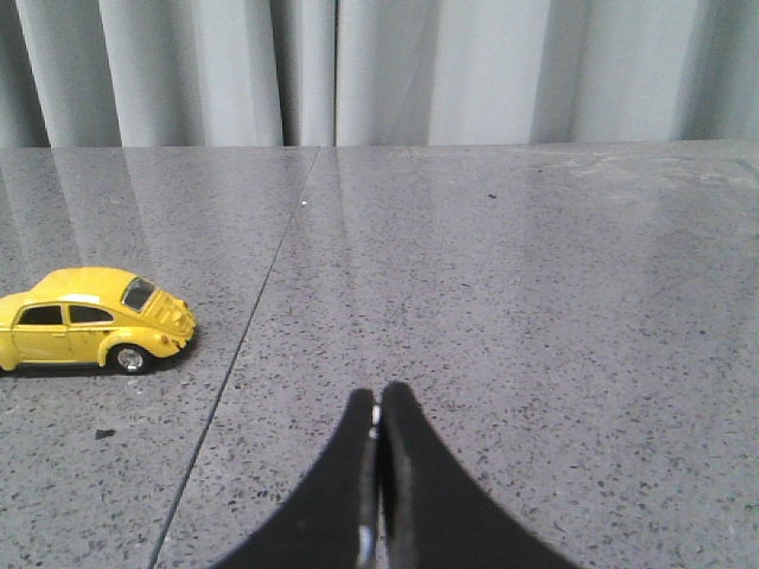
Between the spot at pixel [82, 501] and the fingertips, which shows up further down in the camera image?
the spot at pixel [82, 501]
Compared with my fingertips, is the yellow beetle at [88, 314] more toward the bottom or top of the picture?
top
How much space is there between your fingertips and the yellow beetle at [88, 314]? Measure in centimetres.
~20.0 cm
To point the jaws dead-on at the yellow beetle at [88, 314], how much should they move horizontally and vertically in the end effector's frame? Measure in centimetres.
left 13.4 cm; down 4.1 cm
